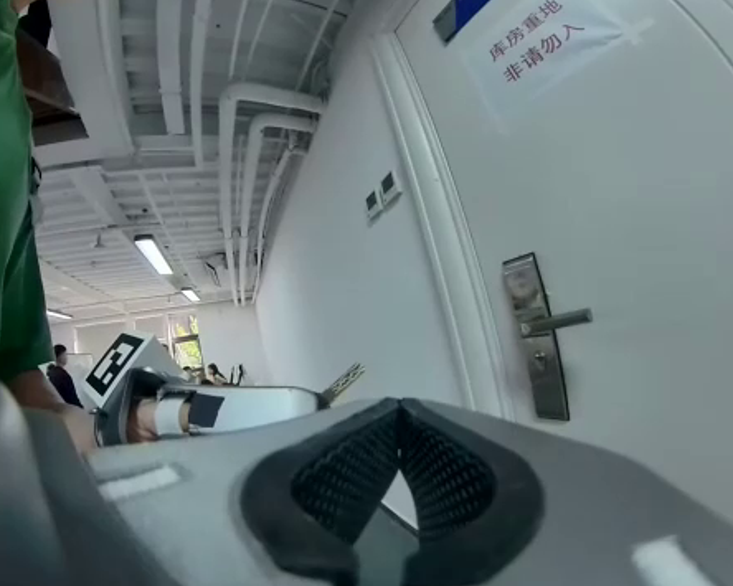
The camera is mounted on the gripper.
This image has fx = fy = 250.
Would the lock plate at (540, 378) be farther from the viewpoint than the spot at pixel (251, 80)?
no
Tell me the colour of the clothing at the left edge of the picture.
The clothing at the left edge is green.
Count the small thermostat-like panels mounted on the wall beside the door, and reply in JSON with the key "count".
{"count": 2}
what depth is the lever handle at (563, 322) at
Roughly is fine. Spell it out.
thirty-four centimetres
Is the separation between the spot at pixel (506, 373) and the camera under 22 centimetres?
no
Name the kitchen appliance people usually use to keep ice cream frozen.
A freezer
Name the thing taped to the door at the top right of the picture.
A paper sign with Chinese writing
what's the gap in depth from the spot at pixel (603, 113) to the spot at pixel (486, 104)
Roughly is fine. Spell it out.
seventeen centimetres
